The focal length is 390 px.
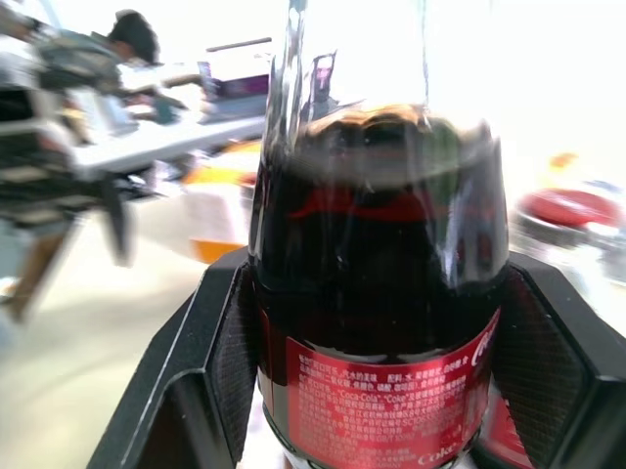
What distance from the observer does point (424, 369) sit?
64mm

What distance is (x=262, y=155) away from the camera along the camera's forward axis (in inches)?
2.79

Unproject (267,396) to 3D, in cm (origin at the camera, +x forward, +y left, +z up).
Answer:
(7.8, 0.8, -3.3)

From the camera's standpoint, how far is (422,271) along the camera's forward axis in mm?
60

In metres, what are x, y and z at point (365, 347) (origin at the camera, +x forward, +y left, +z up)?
(0.062, -0.009, -0.019)

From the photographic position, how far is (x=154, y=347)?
6.1 cm

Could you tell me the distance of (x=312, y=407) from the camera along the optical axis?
2.70 inches

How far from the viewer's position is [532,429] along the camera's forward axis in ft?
0.216

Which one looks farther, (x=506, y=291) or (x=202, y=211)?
(x=202, y=211)

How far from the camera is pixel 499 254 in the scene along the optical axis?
66mm

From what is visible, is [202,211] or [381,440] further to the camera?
[202,211]

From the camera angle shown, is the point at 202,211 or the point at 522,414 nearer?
the point at 522,414

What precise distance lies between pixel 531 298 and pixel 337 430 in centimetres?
4.1

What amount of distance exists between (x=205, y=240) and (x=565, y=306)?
15.50 inches

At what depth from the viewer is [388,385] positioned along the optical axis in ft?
0.209

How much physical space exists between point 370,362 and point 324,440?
1.9 cm

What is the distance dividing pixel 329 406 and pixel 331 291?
2.2cm
